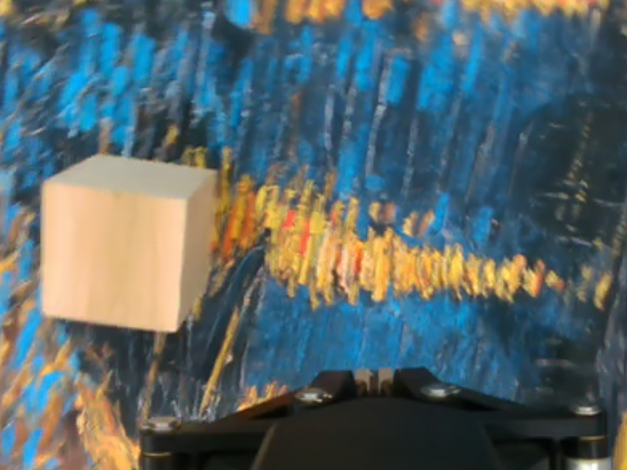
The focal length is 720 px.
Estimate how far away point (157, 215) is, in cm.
30.3
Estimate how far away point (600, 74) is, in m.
0.34
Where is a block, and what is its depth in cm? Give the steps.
Pixel: (129, 207)
Edges: (42, 233), (211, 252)
Size in the image = sqrt((211 - 42)**2 + (252 - 233)**2) = 170 px
Real size ~ 7.8 cm
Depth = focal length * real size / size in the image = 720 * 7.8 / 170 = 33.0 cm
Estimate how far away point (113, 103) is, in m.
0.35
